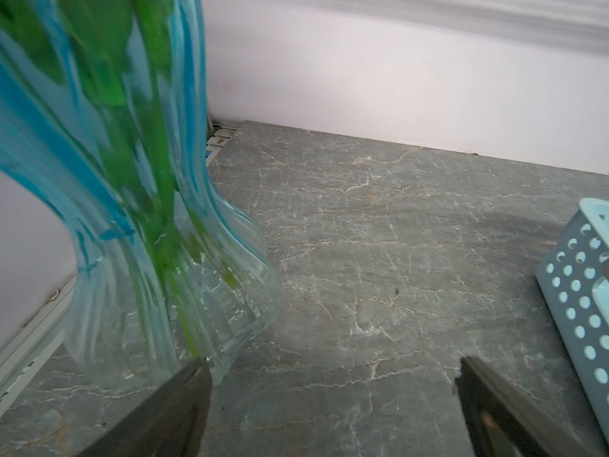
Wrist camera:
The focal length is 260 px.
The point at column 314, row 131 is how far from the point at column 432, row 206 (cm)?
22.7
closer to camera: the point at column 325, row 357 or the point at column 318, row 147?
point at column 325, row 357
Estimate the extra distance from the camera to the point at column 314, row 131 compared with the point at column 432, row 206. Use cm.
12.4
